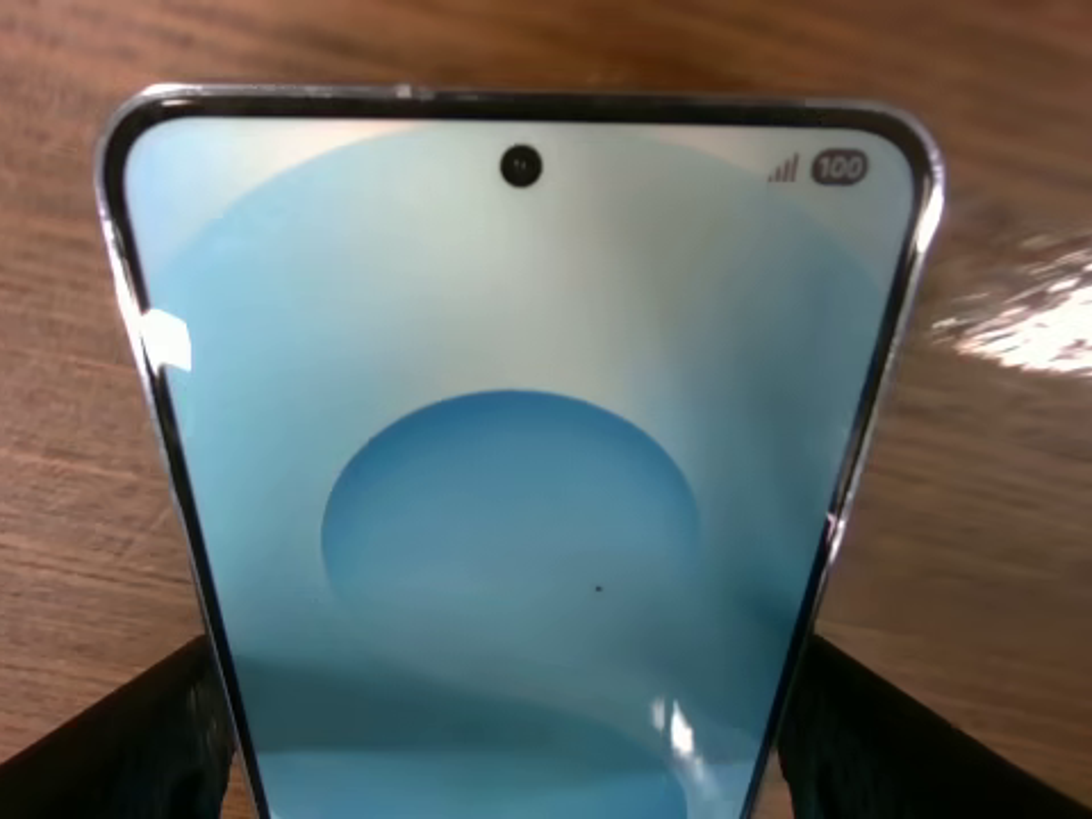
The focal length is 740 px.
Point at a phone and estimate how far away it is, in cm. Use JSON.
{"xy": [510, 310], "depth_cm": 7.2}
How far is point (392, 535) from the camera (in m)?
0.079
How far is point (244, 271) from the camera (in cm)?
7.0
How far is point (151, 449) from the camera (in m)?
0.093
